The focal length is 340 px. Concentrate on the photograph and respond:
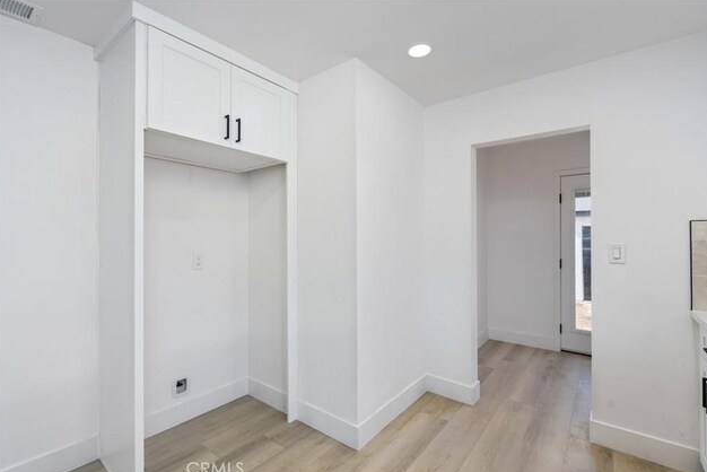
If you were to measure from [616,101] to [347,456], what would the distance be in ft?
9.36

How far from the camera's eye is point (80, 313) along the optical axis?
2.04 m

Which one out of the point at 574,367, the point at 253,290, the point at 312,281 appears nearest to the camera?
the point at 312,281

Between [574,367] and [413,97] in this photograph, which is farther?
[574,367]

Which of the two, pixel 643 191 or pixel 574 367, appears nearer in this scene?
pixel 643 191

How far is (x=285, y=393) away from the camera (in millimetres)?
2654

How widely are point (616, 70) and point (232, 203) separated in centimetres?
291

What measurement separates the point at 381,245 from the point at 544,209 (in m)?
2.67

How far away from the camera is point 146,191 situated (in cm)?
235

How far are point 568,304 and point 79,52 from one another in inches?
195

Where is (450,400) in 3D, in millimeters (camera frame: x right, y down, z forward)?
(820, 1396, 2868)

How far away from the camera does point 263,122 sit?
7.65 ft

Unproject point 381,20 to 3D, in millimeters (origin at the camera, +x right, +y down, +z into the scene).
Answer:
(153, -1187, 1876)

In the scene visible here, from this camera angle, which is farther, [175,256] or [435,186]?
[435,186]

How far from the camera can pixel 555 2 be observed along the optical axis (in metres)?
1.73

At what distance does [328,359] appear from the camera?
7.82ft

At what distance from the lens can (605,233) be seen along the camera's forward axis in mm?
2209

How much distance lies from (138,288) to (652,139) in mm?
3070

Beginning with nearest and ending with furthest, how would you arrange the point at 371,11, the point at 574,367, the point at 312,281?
the point at 371,11, the point at 312,281, the point at 574,367

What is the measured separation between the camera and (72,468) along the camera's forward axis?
78.0 inches

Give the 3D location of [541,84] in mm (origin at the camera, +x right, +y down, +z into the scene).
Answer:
(1373, -1108, 2479)

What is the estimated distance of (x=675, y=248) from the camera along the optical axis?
1.99 meters

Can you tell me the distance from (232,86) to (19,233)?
4.69ft
